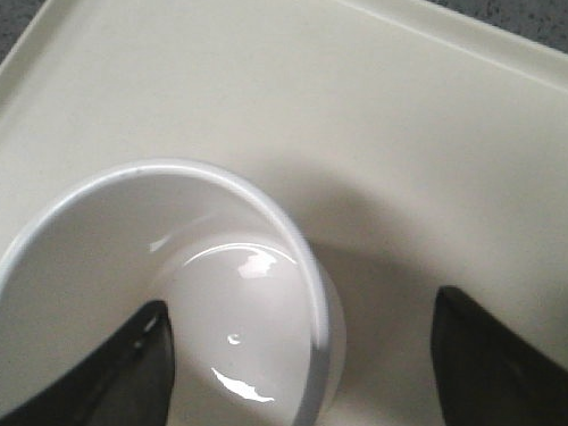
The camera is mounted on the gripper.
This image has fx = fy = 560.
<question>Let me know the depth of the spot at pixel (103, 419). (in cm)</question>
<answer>about 8.0cm</answer>
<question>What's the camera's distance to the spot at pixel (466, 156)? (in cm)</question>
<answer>about 21.9cm</answer>
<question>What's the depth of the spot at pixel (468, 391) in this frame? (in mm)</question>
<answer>about 96mm</answer>
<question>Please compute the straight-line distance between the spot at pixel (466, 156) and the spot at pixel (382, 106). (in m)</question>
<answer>about 0.040m</answer>
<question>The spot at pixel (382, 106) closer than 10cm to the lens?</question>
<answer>no</answer>
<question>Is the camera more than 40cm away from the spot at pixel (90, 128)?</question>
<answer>no</answer>
